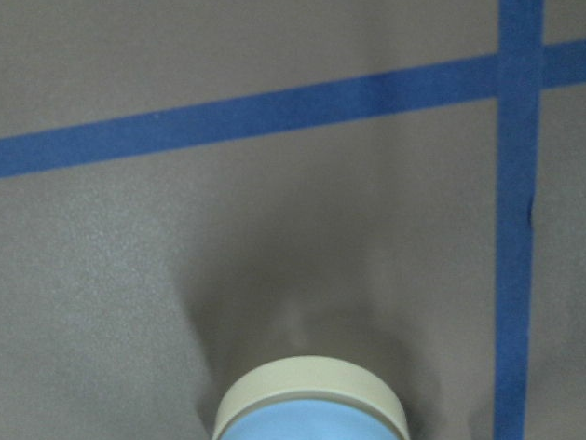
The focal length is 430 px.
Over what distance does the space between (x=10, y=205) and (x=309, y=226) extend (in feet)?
0.298

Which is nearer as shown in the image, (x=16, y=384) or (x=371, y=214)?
(x=371, y=214)

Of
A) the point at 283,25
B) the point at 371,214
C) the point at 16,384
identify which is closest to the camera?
the point at 283,25

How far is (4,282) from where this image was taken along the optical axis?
0.465 ft

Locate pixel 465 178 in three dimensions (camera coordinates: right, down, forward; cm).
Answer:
(5.0, -1.2, 12.5)

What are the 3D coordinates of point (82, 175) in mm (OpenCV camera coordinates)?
(-62, -13, 127)

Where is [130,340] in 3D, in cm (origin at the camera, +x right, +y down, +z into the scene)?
(-5.7, 4.2, 15.1)

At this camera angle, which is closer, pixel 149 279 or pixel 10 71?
pixel 10 71

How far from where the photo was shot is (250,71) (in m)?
0.114

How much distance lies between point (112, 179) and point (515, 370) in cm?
14.9

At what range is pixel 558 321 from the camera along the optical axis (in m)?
0.144

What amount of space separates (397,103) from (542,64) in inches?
1.51

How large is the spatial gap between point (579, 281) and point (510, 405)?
5.4 centimetres

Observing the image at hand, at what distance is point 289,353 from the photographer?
15.2 cm

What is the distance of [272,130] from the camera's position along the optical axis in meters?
0.121

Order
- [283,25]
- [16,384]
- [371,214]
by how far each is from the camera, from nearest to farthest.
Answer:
[283,25]
[371,214]
[16,384]

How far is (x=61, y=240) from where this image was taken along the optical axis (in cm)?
13.6

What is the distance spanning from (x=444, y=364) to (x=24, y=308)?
0.146m

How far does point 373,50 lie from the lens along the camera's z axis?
0.112 m

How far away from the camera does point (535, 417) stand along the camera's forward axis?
16.1cm

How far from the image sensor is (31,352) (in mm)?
154

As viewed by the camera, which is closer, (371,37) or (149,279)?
(371,37)

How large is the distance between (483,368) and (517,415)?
2.8 centimetres
